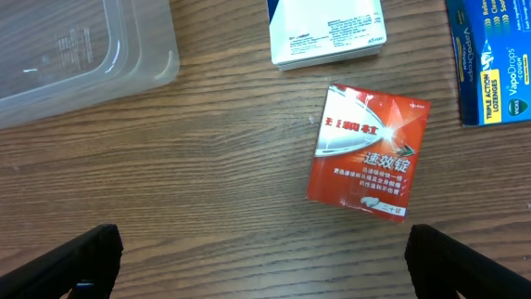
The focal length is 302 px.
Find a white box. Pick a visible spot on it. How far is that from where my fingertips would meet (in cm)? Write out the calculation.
Where the fingertips would meet: pixel (258, 241), depth ~ 9.5 cm
White box: pixel (326, 11), depth ~ 20.9 cm
Forward = object depth - fingertip depth = 20.9 - 9.5 = 11.4 cm
Right of the fingertips ~ 4.6 cm
Down from the fingertips ~ -11.8 cm
Total distance = sqrt(forward**2 + right**2 + down**2) = sqrt(11.4**2 + 4.6**2 + (-11.8)**2) = 17.0 cm
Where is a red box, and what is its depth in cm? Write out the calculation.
Pixel: (364, 150)
Opposite edges: (354, 207), (380, 92)
Size in the image = sqrt((380 - 354)**2 + (207 - 92)**2) = 118 px
Real size ~ 8.3 cm
Depth = focal length * real size / size in the image = 302 * 8.3 / 118 = 21.2 cm
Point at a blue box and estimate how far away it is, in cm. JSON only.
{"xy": [508, 40], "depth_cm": 18.7}
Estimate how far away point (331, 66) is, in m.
0.246
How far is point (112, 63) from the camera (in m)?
0.184
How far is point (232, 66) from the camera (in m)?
0.266
